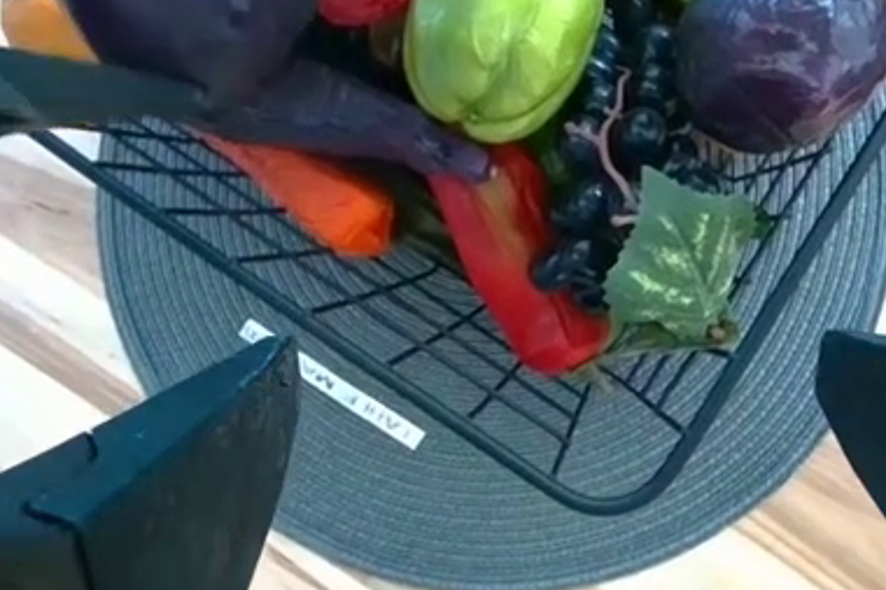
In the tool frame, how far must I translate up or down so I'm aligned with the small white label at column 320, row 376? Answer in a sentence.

Move the gripper 0.127 m down.

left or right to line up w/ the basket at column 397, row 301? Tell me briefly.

Should be left.

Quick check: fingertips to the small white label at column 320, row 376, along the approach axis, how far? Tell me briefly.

Something like 0.206 m.

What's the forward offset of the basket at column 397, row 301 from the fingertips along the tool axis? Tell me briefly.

Roughly 0.218 m ahead of the tips.

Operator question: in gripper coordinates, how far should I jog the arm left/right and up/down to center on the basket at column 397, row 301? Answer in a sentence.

Go 0.052 m left and 0.095 m down.

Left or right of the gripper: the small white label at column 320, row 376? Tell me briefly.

The small white label at column 320, row 376? left.

